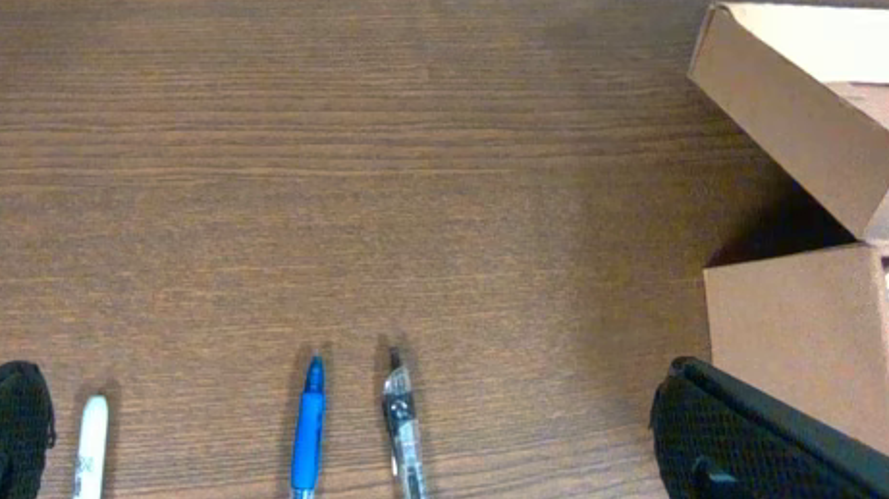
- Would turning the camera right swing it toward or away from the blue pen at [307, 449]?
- Away from
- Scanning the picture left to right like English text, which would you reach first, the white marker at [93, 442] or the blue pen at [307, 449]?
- The white marker
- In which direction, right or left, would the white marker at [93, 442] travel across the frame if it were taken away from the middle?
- Left
